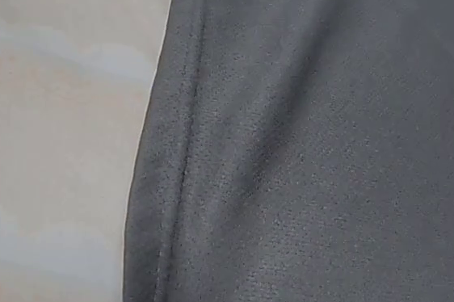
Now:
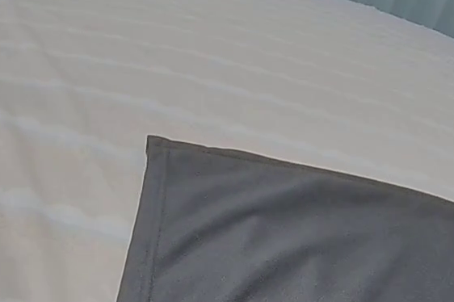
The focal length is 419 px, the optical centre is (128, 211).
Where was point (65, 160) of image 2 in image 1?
out of view
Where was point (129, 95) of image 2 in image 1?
out of view
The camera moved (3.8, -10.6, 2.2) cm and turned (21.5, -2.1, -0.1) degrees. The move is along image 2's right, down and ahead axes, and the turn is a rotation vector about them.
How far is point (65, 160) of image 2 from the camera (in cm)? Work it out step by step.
Same point in image 1: out of view, so can't triangulate
Depth ≈ 29.1 cm
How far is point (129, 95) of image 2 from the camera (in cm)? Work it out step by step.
Same point in image 1: out of view, so can't triangulate
Depth ≈ 37.5 cm
